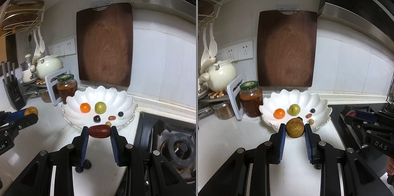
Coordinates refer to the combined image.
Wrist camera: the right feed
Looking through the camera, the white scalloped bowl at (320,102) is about 424 mm away.
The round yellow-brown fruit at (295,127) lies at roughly 106 mm from the camera.
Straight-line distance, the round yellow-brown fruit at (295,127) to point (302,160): 189 mm.
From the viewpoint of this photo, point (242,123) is 342 mm away.
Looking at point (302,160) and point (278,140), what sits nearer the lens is point (278,140).
